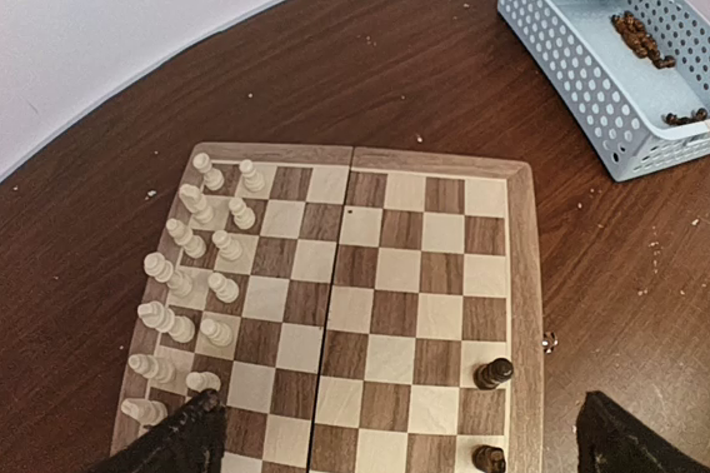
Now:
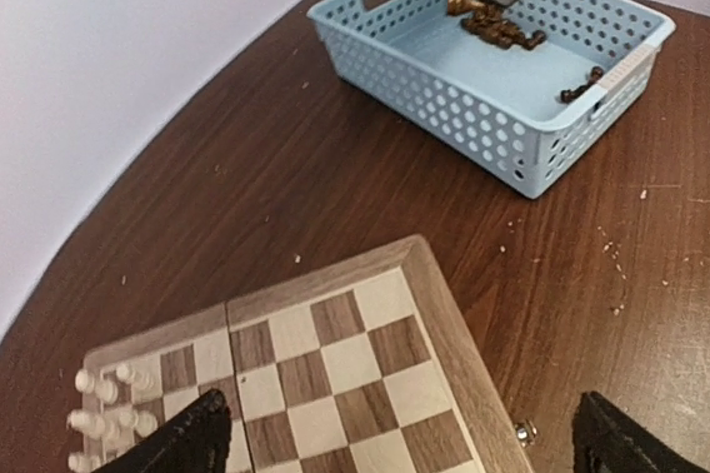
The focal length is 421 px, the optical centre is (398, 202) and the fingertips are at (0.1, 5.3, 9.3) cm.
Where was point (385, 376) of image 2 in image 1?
[467, 253]
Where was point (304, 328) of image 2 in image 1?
[416, 192]
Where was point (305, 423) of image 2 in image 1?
[390, 263]
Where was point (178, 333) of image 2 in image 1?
[300, 155]
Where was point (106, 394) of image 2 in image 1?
[214, 180]
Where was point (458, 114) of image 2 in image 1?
[591, 90]
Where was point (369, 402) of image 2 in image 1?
[447, 267]
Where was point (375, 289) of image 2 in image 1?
[482, 187]
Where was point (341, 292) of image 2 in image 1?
[455, 178]
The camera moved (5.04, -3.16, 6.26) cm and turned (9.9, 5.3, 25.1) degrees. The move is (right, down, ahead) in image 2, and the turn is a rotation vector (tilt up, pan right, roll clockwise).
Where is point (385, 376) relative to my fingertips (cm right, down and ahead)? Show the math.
Match in image 1: (467, 253)
Lens distortion: too large to triangulate
Estimated depth ≈ 22.2 cm
Right of the camera ≈ -0.7 cm
Down from the camera ≈ 9.7 cm
From the fingertips = (right, down, depth) − fingertips = (-0.7, 9.7, 22.2) − (0.1, 5.3, 9.3) = (-0.8, 4.4, 12.9) cm
Would the fingertips close on that exact spot? no
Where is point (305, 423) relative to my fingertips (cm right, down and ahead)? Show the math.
Match in image 1: (390, 263)
Lens distortion: too large to triangulate
Estimated depth ≈ 21.0 cm
Right of the camera ≈ -5.2 cm
Down from the camera ≈ 12.4 cm
From the fingertips = (right, down, depth) − fingertips = (-5.2, 12.4, 21.0) − (0.1, 5.3, 9.3) = (-5.3, 7.1, 11.7) cm
Would the fingertips close on that exact spot? no
